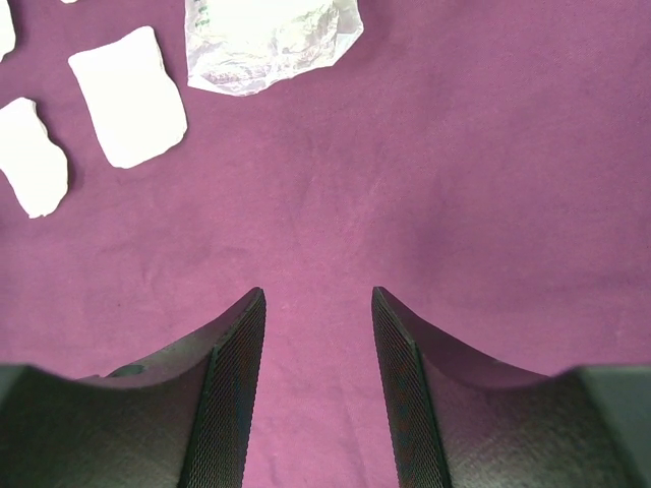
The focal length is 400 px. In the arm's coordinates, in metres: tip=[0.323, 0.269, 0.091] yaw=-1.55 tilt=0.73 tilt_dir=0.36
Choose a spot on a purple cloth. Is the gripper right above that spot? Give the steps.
Purple cloth: pixel (462, 168)
Where the gripper would land: (355, 257)
Error right in the picture ~ 0.052 m
Error up in the picture ~ 0.048 m
Picture right, in the arm's axes = (cos(yaw), sin(yaw)) = (cos(-1.55), sin(-1.55)) = (0.021, -1.000)
Picture up, in the arm's axes = (-sin(yaw), cos(yaw)) = (1.000, 0.021)
Move = error right * picture right + error up * picture up = 0.052 * (0.021, -1.000) + 0.048 * (1.000, 0.021) = (0.049, -0.051) m
Target = tip + move = (0.323, 0.269) + (0.049, -0.051) = (0.372, 0.218) m
Distance to move = sqrt(0.049**2 + (-0.051)**2) = 0.071 m
Lined up (within 0.02 m)? 0.071 >= 0.02, so no
